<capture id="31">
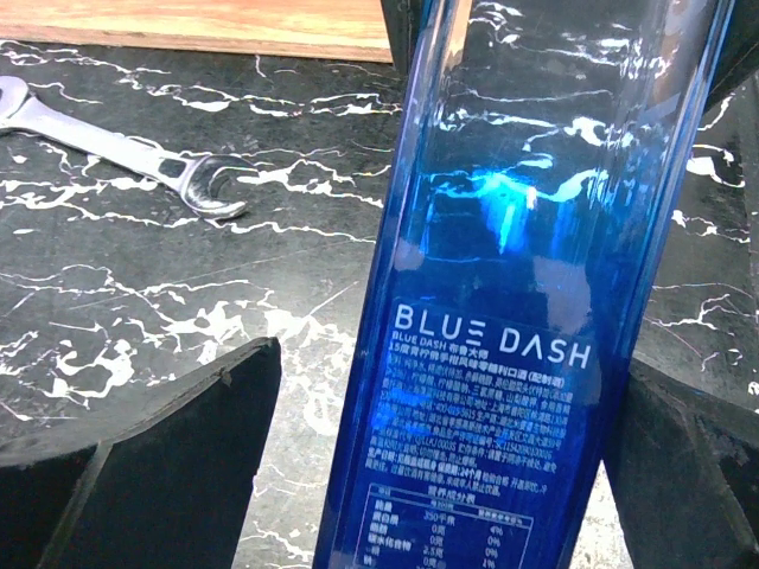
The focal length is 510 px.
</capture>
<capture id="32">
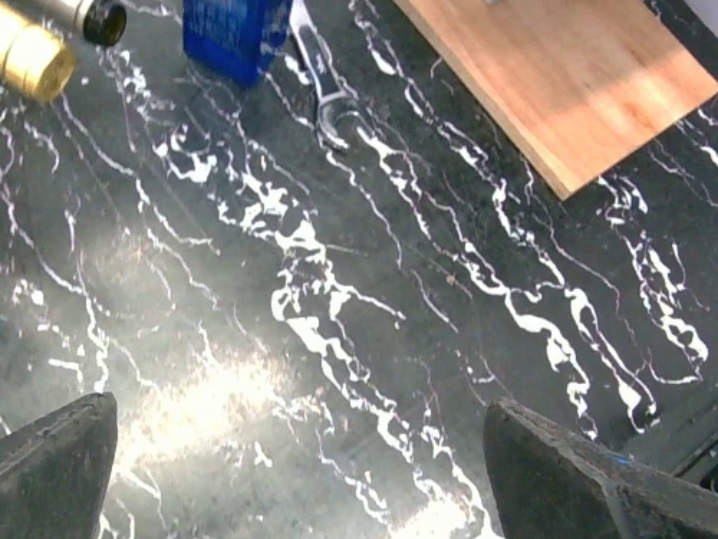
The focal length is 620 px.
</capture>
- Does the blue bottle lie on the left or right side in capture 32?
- left
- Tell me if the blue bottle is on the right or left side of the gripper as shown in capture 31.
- right
